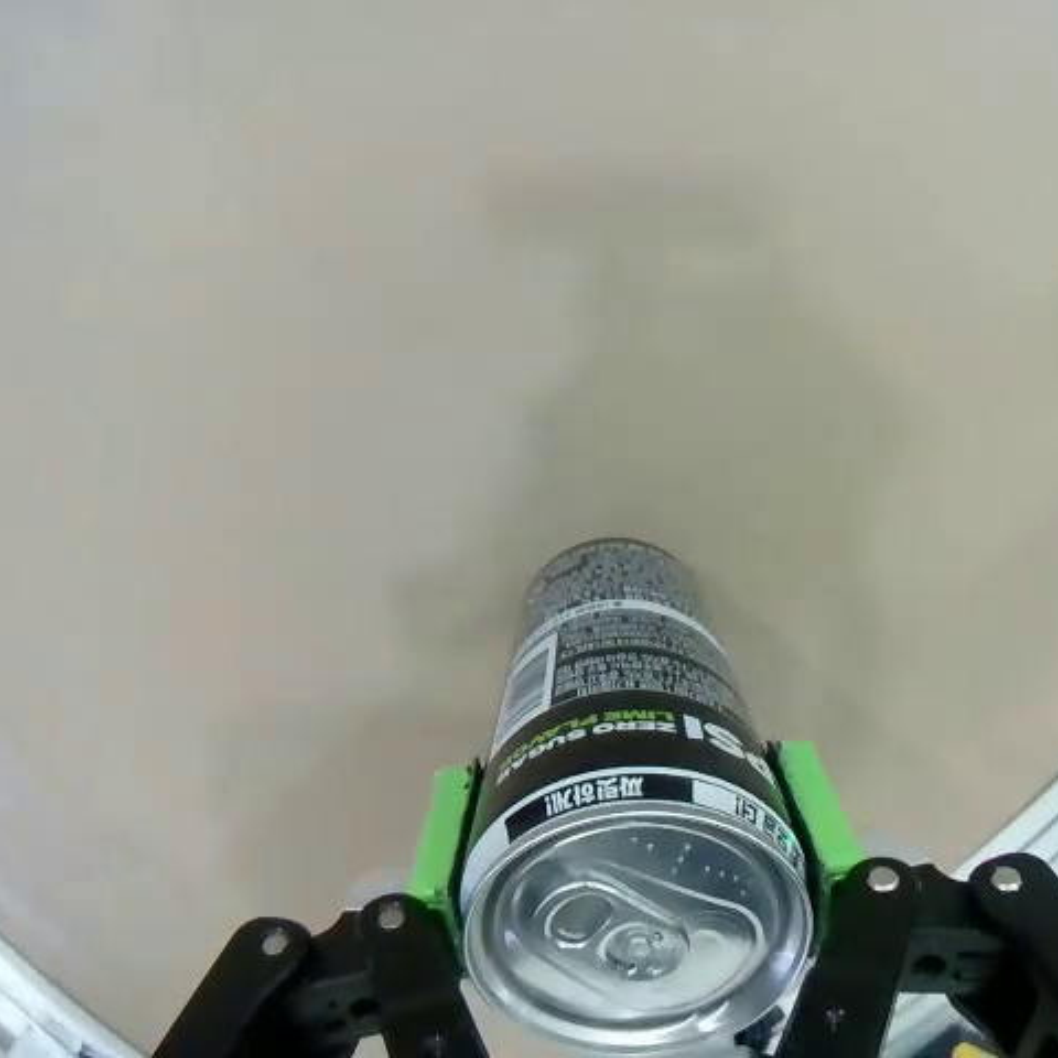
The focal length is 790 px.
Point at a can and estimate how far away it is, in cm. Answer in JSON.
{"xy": [633, 893], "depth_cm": 10.8}
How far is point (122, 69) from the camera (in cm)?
19.1
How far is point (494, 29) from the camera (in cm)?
20.0
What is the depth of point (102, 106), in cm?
19.5
